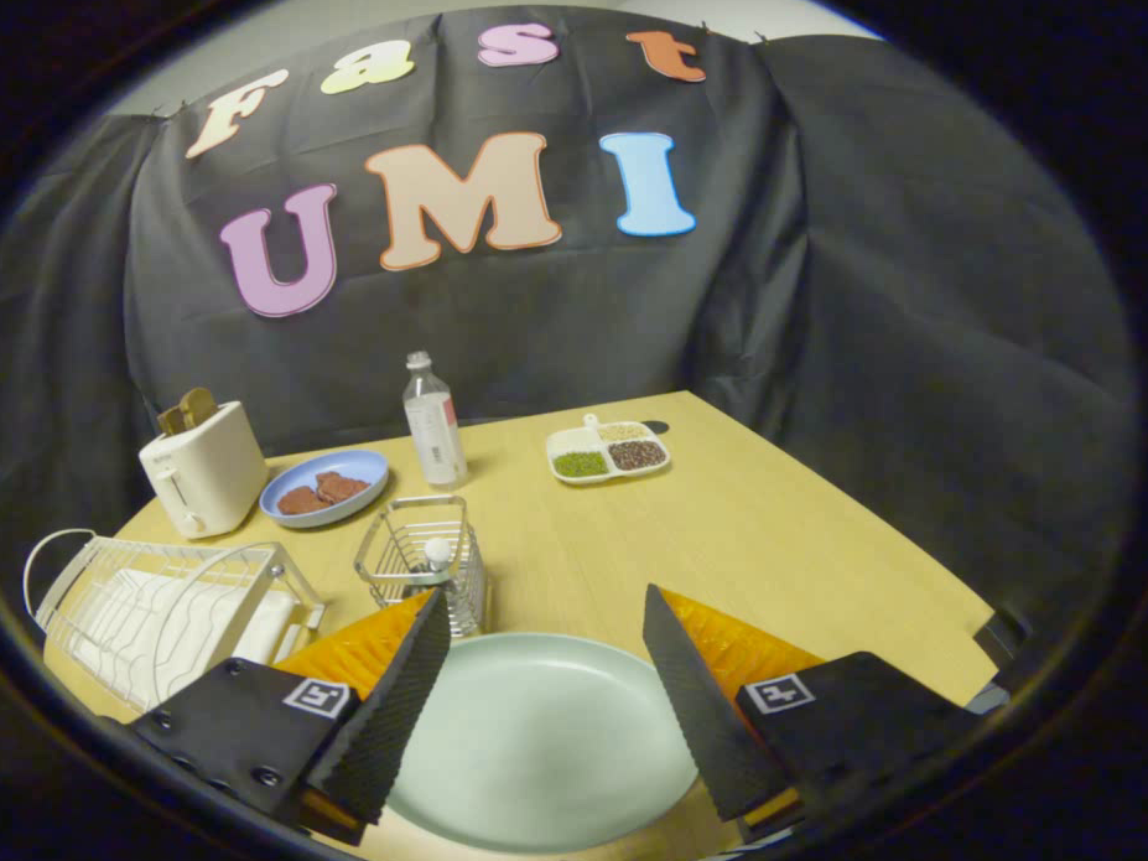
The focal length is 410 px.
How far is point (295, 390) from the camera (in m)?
0.778
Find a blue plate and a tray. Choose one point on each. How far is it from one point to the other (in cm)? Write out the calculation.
Blue plate: at (357, 463), depth ≈ 59.9 cm
Tray: at (577, 439), depth ≈ 60.8 cm
Difference across the image ≈ 35.5 cm
Depth difference = 60.8 - 59.9 = 0.9 cm
Total distance = √(difference across the image² + depth difference²) = √(35.5² + 0.9²) = 35.5 cm
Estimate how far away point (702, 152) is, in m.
0.666
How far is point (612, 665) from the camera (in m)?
0.241
